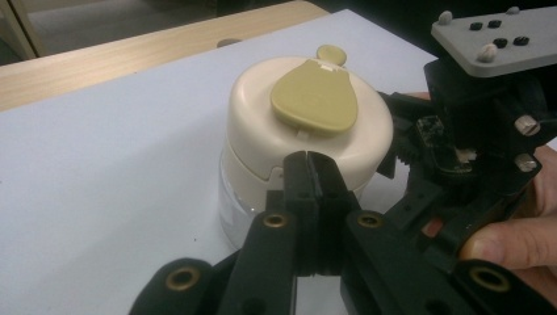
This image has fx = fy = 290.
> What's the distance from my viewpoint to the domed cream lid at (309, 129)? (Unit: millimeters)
93
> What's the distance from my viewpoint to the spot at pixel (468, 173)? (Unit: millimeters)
122
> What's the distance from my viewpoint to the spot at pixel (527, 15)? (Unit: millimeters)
117
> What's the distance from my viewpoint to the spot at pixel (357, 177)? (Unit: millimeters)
98
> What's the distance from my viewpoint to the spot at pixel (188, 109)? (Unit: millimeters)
277
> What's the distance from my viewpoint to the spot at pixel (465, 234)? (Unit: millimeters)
90
